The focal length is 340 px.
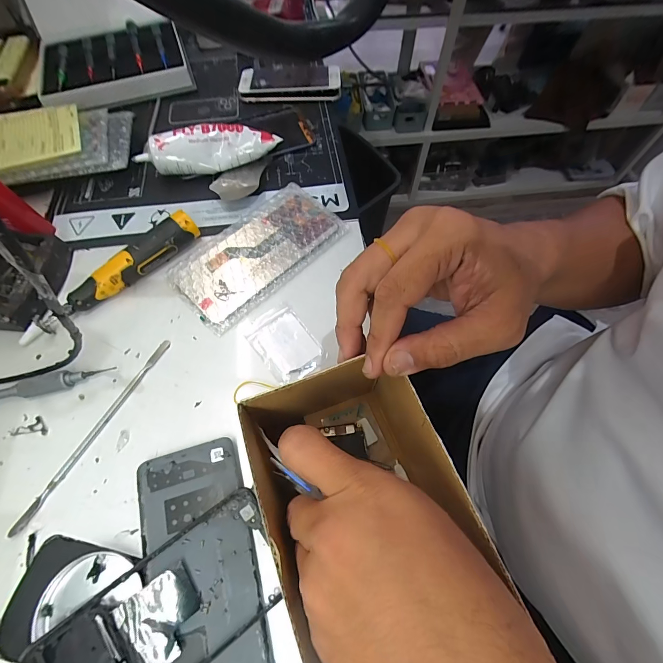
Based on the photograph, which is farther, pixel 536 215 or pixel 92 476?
pixel 536 215

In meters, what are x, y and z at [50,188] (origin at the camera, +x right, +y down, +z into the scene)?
(-0.327, -0.166, 0.397)

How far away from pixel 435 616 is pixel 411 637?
0.036 ft

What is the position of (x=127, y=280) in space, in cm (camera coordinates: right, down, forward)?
(-19.6, -4.9, 32.9)

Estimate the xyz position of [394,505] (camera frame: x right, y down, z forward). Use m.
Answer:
(0.027, 0.074, 0.145)

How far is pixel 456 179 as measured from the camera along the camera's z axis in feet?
4.55

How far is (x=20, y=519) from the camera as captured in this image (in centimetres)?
24.8

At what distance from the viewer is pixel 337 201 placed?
1.264 feet

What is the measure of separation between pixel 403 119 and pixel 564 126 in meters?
0.69

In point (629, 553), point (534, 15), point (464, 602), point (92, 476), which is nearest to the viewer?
point (464, 602)

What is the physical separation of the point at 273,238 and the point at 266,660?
1.085ft

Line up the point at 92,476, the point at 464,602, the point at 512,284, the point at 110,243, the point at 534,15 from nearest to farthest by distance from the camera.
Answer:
the point at 464,602, the point at 512,284, the point at 92,476, the point at 110,243, the point at 534,15

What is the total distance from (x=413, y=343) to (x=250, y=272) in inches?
8.10

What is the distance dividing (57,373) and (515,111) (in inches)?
61.31

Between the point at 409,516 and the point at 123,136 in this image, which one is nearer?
the point at 409,516

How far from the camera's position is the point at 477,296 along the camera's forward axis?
0.618 feet

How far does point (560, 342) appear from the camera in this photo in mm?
452

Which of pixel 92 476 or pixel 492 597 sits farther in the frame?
pixel 92 476

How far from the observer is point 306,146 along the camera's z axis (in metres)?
0.43

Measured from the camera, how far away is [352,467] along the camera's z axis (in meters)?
0.15

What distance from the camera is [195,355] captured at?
0.31 meters

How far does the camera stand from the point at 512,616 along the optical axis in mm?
125

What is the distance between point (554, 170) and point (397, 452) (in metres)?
1.72
